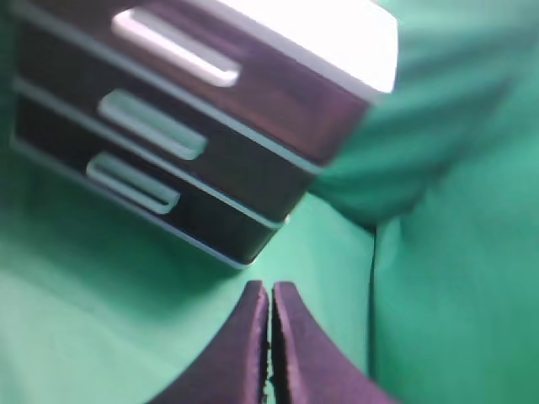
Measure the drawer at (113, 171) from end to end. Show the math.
Physical size ≈ 31.4 cm
Edge pixels: (17, 120), (261, 250)
Apparent size = √((261 − 17)² + (250 − 120)²) = 276 px
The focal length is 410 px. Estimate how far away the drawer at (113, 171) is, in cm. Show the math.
Depth = focal length × physical size ÷ apparent size = 410 × 31.4 ÷ 276 = 46.6 cm
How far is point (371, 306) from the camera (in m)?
0.601
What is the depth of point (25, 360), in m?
0.356
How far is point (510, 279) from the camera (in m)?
0.449
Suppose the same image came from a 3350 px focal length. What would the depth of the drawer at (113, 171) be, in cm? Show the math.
Depth = focal length × physical size ÷ apparent size = 3350 × 31.4 ÷ 276 = 381.1 cm
